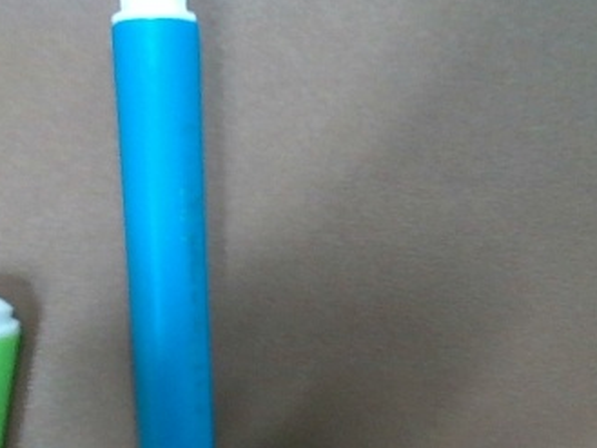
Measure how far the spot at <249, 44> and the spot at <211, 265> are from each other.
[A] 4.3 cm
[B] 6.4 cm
A
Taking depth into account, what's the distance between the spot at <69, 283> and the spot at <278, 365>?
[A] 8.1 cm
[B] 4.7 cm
B
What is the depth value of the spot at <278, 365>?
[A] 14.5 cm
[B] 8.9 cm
A
